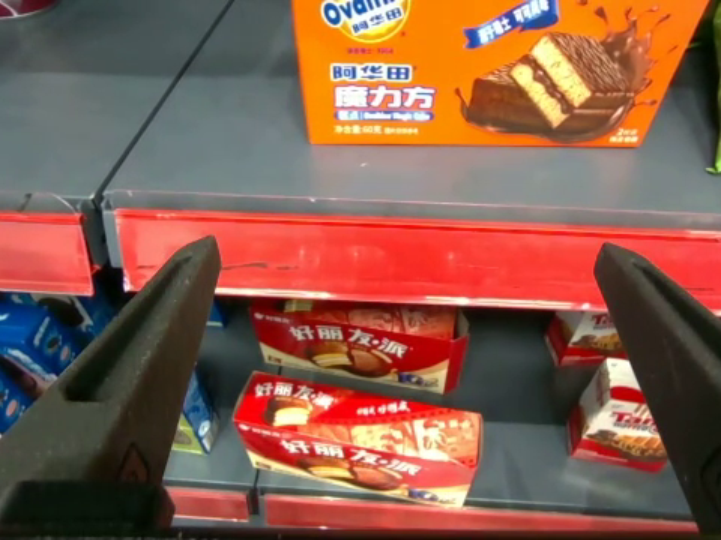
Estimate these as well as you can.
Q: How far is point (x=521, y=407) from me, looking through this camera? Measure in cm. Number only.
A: 61.2
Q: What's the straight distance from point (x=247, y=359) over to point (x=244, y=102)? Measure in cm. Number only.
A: 44.7
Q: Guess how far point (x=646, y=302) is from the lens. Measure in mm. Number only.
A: 98
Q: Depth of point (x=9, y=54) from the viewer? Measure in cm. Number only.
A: 35.3
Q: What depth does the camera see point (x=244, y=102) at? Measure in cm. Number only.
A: 30.2
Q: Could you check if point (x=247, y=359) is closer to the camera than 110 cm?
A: Yes
